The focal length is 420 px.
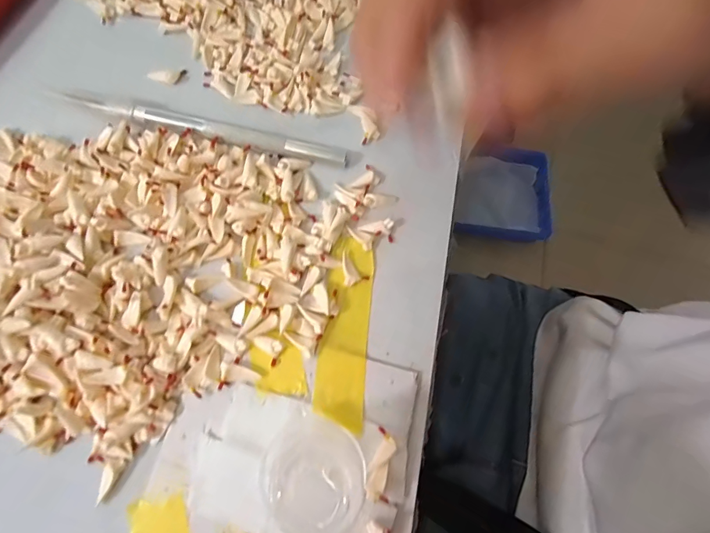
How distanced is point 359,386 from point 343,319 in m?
0.028

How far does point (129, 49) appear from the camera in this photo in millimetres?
214

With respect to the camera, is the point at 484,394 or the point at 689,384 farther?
the point at 484,394

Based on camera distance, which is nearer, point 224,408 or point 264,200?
point 224,408

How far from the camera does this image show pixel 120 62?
0.211 m

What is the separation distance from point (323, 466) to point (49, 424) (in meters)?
0.108

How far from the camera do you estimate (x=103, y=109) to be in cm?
19.1

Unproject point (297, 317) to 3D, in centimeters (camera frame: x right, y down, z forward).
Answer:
(-2.4, 2.2, 17.3)

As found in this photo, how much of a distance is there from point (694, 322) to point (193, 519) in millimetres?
283

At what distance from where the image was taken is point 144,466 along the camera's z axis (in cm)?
15.1

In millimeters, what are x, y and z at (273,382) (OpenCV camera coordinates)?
(-32, 46, 164)

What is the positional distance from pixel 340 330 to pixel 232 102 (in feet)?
0.415

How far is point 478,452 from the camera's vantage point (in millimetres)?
318

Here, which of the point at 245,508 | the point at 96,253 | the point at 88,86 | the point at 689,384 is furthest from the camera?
the point at 689,384

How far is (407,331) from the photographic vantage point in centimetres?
18.1

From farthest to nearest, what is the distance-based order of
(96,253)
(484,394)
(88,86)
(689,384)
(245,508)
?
1. (484,394)
2. (689,384)
3. (88,86)
4. (96,253)
5. (245,508)

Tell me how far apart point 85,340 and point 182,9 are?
0.577ft

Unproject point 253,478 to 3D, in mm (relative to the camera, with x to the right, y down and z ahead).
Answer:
(-37, 77, 150)

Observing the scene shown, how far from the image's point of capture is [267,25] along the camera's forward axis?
224mm

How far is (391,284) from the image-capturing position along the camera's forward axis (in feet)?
0.612

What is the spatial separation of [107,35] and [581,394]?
36.7cm

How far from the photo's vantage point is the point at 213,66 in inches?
8.32

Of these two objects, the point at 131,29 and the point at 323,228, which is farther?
the point at 131,29
